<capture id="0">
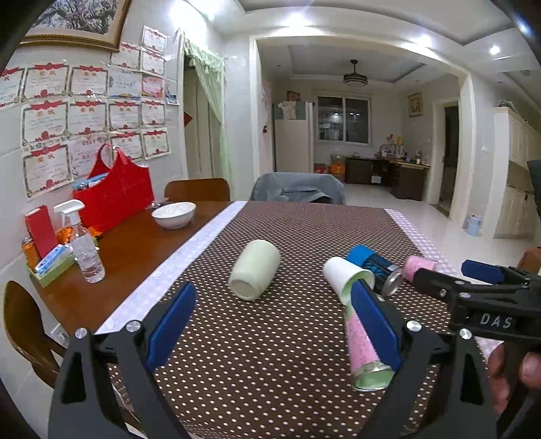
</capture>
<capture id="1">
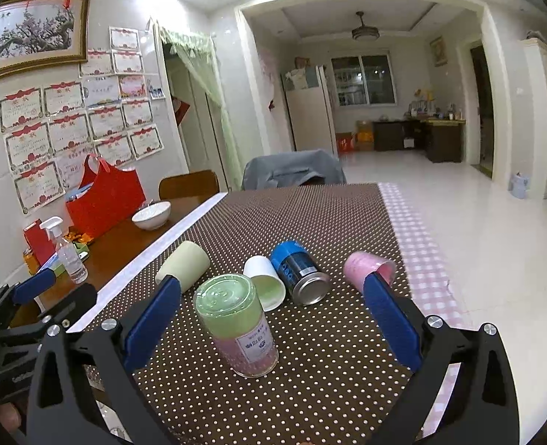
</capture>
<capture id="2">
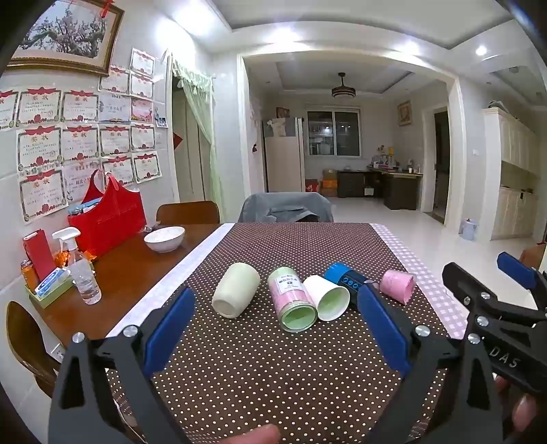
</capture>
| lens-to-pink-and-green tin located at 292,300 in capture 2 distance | 33.9 centimetres |
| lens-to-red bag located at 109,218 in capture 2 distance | 69.0 centimetres |
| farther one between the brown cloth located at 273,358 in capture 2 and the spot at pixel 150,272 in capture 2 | the spot at pixel 150,272 in capture 2 |
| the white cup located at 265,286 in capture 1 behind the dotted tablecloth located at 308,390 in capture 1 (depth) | 17.3 centimetres |
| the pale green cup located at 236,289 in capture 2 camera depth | 37.7 centimetres |
